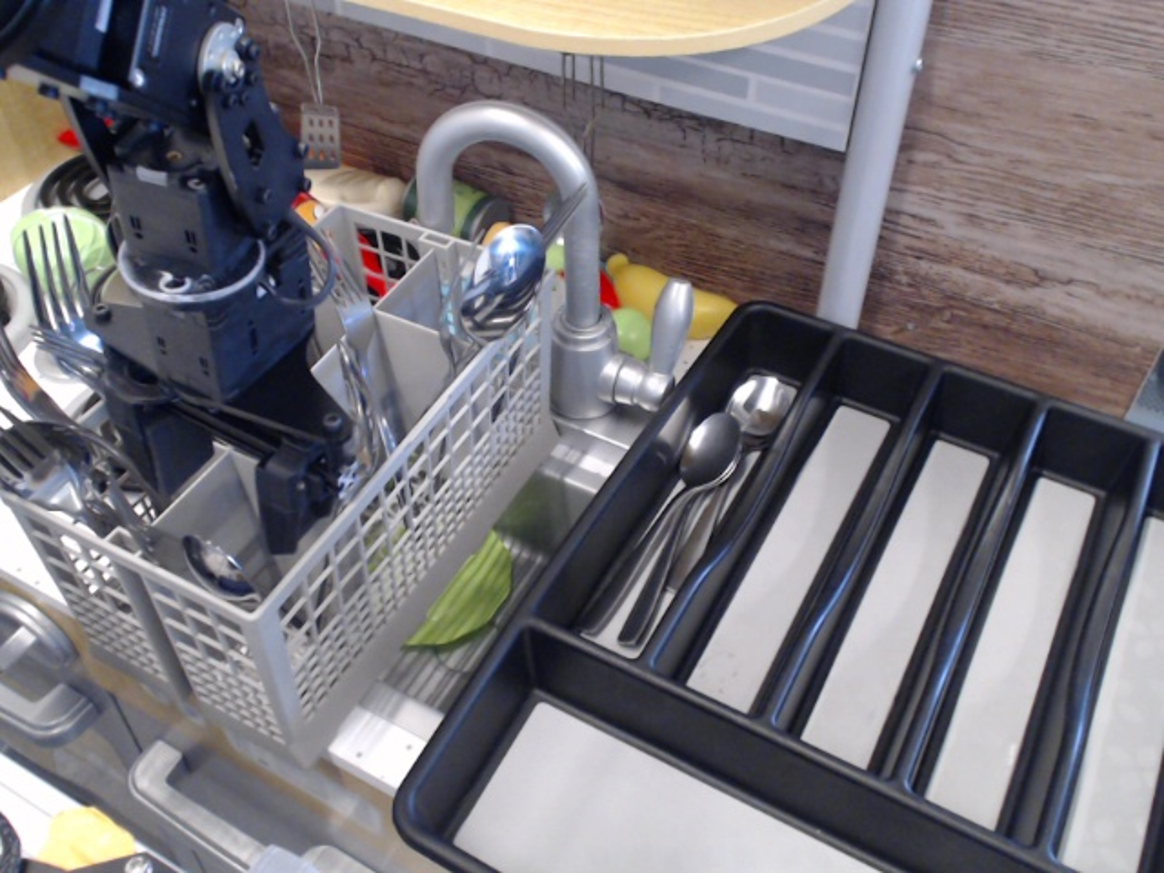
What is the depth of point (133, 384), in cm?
36.3
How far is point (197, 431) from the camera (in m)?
0.40
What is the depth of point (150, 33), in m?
0.24
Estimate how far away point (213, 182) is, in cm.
29.1
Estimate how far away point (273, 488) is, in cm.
35.0
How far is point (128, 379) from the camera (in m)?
0.36
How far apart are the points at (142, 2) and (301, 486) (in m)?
0.16
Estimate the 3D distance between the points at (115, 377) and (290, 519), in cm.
7.4
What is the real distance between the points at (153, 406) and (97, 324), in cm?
3.2
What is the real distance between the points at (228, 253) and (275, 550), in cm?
11.4
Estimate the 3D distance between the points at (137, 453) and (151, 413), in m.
0.02
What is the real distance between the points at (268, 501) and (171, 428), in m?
0.06
